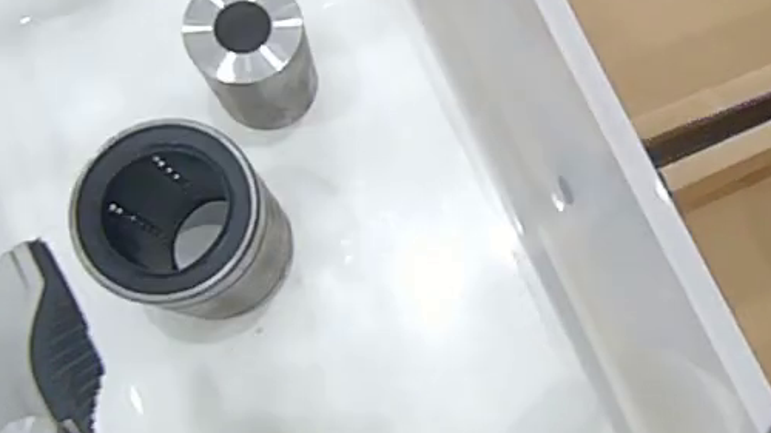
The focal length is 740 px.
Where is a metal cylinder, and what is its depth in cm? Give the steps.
Pixel: (245, 36)
Edge pixels: (204, 75), (305, 25)
Span in the image = sqrt((305 - 204)^2 + (75 - 25)^2) = 113 px
Real span: about 3.5 cm
Distance = focal length * real span / span in the image = 740 * 3.5 / 113 = 22.9 cm
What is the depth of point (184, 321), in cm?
25.9
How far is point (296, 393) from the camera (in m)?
0.26
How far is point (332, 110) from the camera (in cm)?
28.1
